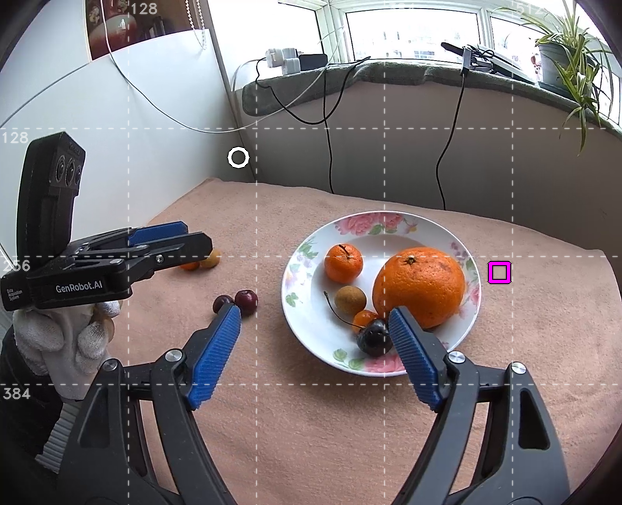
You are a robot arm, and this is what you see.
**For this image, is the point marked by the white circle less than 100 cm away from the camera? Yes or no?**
yes

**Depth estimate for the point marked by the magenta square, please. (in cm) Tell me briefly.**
The point marked by the magenta square is at a depth of 20.0 cm.

